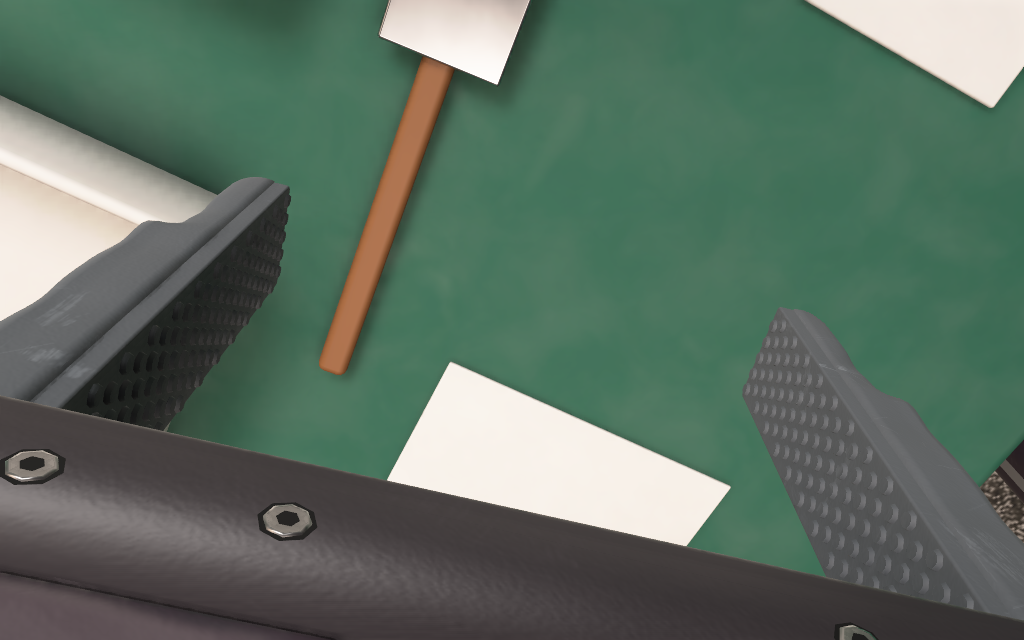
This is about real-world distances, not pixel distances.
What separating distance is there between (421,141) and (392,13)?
2.02 inches

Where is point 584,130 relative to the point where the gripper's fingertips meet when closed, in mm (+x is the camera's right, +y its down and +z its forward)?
(27, -75, 160)

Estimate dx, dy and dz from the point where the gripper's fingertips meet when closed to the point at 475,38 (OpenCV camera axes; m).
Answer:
(-0.018, -0.105, 0.135)

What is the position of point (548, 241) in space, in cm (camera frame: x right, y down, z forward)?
(1.6, -3.5, 36.7)

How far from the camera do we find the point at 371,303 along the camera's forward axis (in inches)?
15.02

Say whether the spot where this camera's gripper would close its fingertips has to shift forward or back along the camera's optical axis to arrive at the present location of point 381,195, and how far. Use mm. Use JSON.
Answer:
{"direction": "forward", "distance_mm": 166}

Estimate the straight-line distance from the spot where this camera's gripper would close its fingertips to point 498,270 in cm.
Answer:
18.9

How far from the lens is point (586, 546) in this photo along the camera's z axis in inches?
2.91

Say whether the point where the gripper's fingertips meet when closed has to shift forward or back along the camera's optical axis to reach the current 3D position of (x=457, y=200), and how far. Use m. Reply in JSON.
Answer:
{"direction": "forward", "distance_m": 0.174}

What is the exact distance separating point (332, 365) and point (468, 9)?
0.172 metres

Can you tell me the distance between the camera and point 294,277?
37.7 centimetres

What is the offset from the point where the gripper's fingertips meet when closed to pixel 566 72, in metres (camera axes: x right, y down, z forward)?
(0.019, -0.096, 0.150)

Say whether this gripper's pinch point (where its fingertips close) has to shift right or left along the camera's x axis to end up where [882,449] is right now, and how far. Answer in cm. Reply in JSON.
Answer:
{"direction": "right", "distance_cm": 5.6}

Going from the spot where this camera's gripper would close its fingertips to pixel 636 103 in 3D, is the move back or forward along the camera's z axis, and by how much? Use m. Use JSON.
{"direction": "forward", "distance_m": 0.155}

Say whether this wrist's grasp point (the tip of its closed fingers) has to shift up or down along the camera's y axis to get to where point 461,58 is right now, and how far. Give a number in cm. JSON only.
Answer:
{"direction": "up", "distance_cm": 9.8}

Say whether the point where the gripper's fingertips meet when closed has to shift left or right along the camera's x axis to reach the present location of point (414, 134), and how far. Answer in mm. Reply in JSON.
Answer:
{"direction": "left", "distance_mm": 44}

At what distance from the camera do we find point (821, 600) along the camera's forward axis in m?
0.075

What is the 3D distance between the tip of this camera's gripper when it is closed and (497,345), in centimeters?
20.5

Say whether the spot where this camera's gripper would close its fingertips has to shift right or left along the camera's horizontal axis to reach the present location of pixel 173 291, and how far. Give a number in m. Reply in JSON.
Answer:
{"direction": "left", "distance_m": 0.054}
